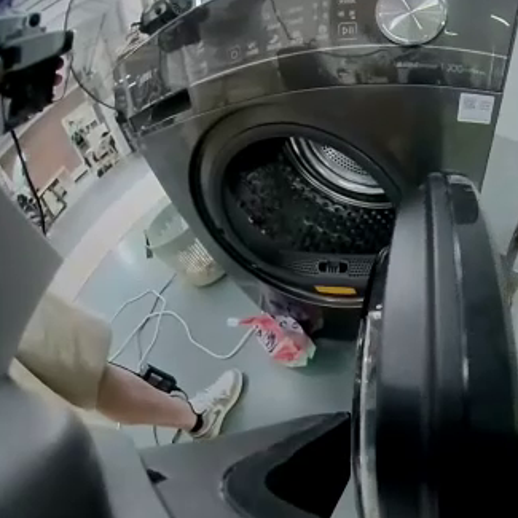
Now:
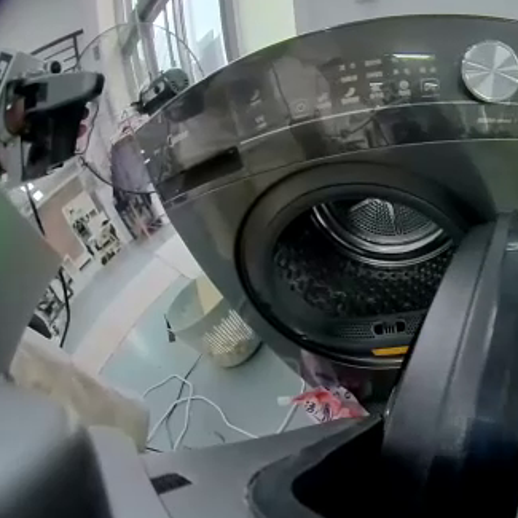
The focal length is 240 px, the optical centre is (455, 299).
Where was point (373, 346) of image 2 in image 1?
[317, 282]
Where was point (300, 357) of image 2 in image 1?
[256, 284]
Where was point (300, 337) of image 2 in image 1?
[251, 265]
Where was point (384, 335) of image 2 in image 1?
[328, 273]
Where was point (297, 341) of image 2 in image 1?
[249, 269]
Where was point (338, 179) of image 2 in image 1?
[268, 119]
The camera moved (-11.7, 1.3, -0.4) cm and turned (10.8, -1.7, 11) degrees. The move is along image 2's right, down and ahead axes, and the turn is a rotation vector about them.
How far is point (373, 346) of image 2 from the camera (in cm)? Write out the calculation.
Match in image 1: (317, 282)
Lens distortion: too large to triangulate
Estimated depth ≈ 53.6 cm
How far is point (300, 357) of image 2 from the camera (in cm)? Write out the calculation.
Match in image 1: (256, 284)
Lens distortion: too large to triangulate
Estimated depth ≈ 53.1 cm
